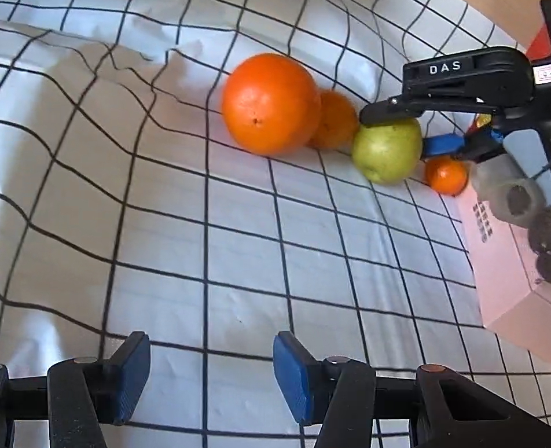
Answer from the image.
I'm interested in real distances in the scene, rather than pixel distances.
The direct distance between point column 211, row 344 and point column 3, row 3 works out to 12.6 inches.
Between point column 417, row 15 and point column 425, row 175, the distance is 6.9 inches.
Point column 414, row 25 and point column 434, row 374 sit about 17.0 inches from each other.
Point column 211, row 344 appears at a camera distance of 7.8 inches.
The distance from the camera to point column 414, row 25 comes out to 16.7 inches.
